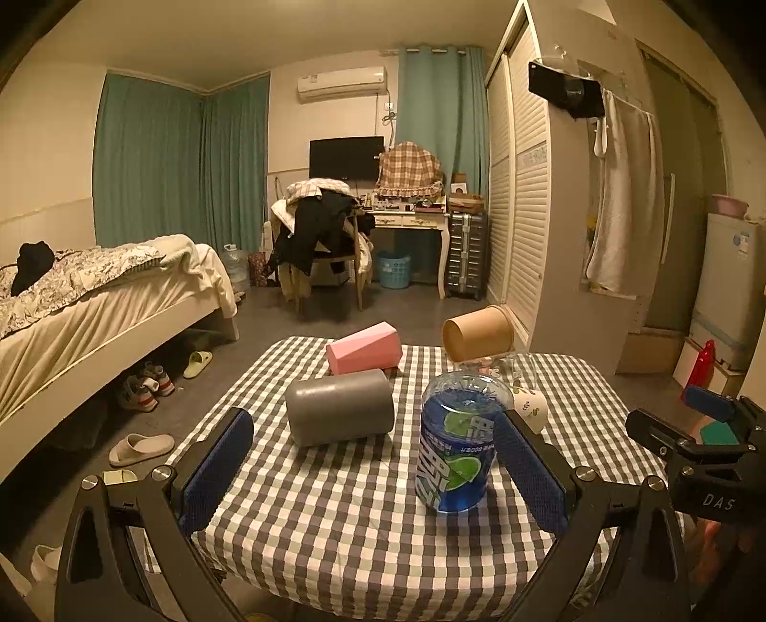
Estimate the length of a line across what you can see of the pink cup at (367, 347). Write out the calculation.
True size ≈ 10.7 cm
Edge pixels: (325, 352), (400, 344)
Apparent size = √((400 - 325)² + (352 - 344)²) = 75 px
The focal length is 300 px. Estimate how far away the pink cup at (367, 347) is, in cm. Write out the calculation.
Depth = focal length · true size / apparent size = 300 · 10.7 / 75 = 42.8 cm
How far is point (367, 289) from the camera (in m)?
2.60
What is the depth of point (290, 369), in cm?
43.1
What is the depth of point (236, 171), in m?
2.79
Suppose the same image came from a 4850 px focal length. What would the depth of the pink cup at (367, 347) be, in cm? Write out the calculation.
Depth = focal length · true size / apparent size = 4850 · 10.7 / 75 = 691.9 cm
